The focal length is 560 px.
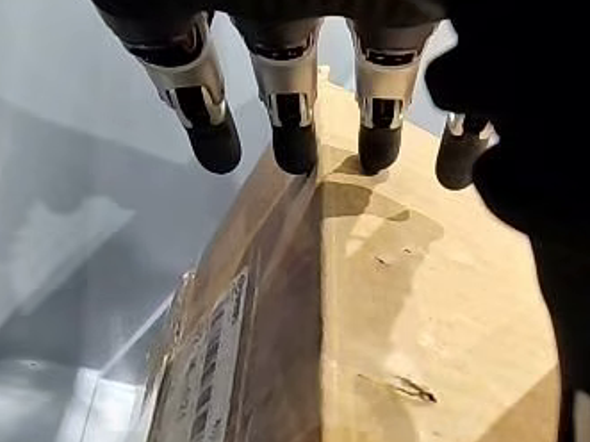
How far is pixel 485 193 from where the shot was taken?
66 millimetres

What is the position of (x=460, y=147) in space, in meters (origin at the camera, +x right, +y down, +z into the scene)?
(0.043, -0.019, 0.145)

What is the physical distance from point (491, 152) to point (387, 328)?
6.8 centimetres

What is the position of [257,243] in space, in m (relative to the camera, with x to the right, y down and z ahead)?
(-0.013, 0.008, 0.197)

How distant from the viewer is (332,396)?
10.6cm

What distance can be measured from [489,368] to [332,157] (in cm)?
8.0

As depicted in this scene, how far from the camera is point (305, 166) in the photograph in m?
0.168

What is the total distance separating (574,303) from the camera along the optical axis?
0.193 ft

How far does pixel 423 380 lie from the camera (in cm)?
11.7

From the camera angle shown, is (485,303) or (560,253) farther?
(485,303)

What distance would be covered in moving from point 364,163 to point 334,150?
1.1cm

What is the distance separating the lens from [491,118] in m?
0.064

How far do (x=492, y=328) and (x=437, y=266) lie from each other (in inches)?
0.91

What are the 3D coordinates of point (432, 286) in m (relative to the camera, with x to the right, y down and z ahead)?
(0.036, 0.017, 0.145)

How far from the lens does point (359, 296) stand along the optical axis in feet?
0.429

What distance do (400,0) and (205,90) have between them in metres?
0.067

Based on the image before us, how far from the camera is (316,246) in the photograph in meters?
0.147

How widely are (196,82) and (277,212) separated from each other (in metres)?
0.063

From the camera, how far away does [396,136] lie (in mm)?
162
